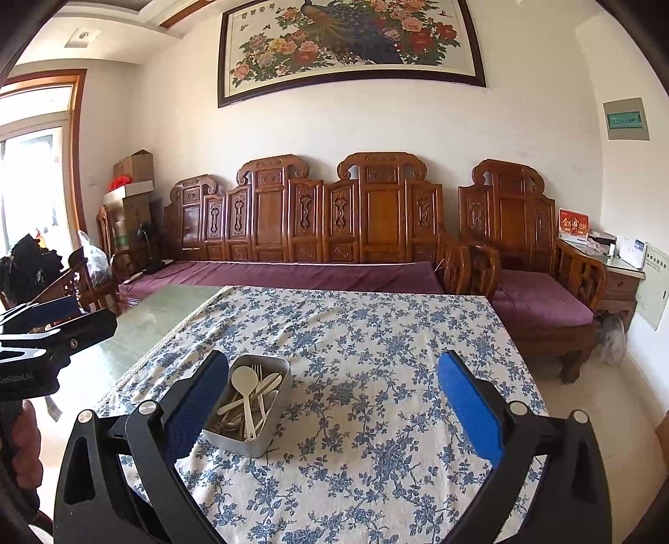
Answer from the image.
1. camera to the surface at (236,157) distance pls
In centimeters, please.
The surface at (236,157) sits about 157.5 cm away.
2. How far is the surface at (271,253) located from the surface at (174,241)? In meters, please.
I get 0.941 m.
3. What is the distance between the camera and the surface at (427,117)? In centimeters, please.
123.7 cm, roughly.
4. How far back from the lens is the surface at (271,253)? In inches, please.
I'd estimate 64.0 in.
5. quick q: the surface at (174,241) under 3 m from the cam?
Yes
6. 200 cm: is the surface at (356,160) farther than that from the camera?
No
